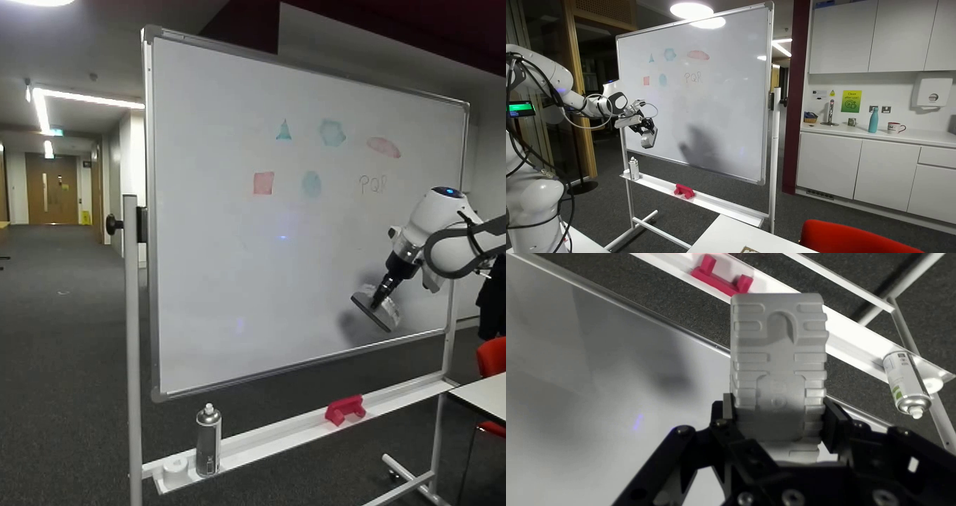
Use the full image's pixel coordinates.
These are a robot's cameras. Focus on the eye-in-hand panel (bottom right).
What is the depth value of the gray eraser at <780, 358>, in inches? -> 5.7 inches
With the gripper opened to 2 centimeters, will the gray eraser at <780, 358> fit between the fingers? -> no
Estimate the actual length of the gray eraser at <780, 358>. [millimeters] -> 86 millimeters
